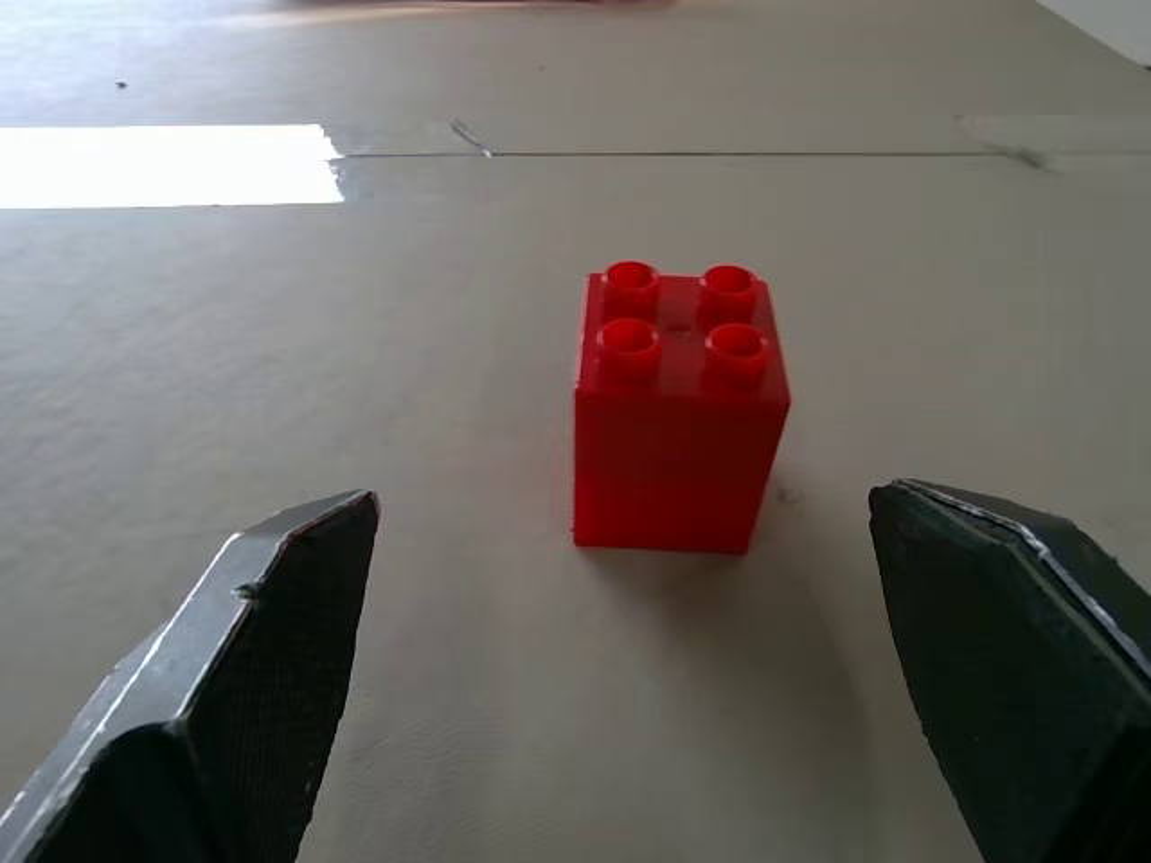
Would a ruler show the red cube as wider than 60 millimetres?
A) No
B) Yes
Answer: A)
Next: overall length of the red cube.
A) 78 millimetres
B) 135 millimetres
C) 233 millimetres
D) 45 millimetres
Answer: D)
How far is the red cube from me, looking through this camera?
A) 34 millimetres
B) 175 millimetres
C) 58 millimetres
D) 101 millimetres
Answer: D)
